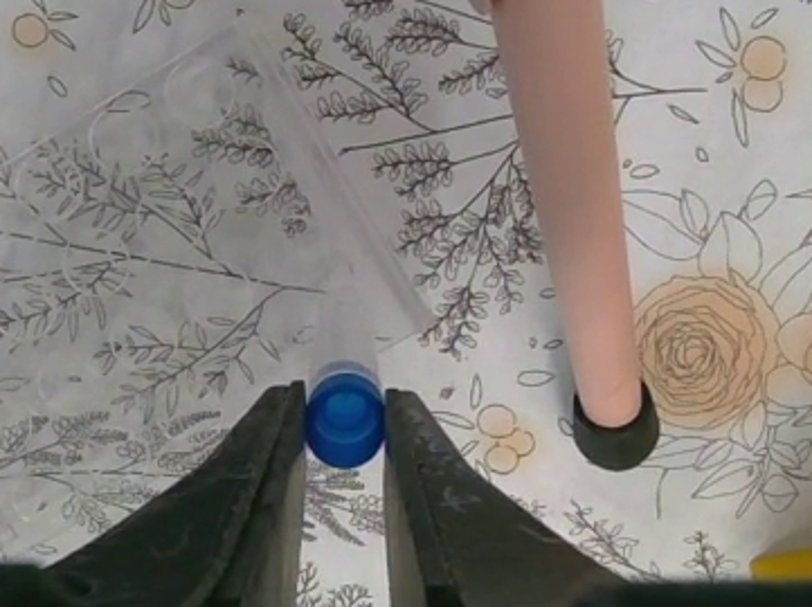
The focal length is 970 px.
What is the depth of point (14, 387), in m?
0.242
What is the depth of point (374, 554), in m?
0.245
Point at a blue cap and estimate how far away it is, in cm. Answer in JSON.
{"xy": [347, 401], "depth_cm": 14.4}
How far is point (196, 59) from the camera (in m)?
0.229
